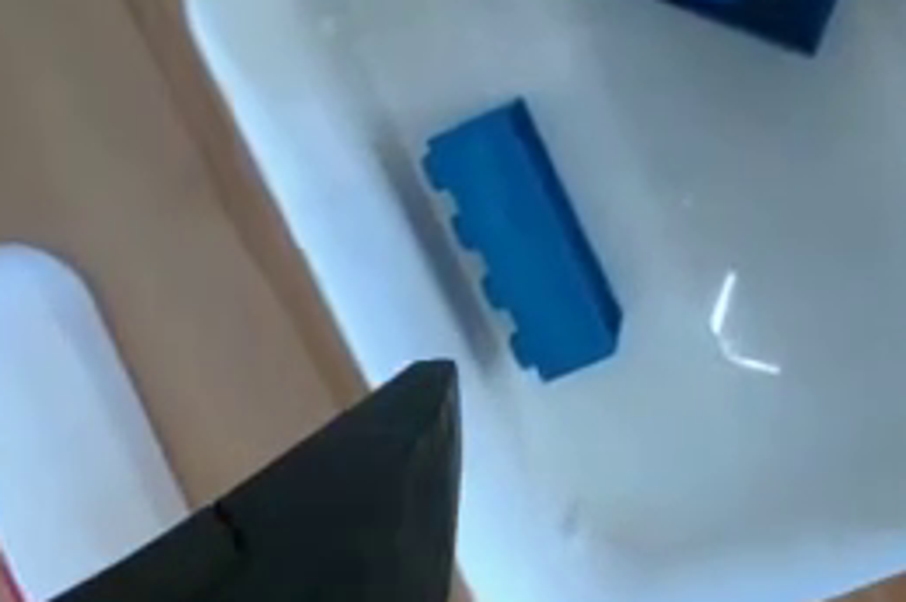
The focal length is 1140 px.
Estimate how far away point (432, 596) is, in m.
0.093
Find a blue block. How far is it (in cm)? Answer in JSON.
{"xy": [487, 166], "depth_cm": 26.2}
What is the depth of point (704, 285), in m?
0.295
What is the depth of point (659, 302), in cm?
29.7
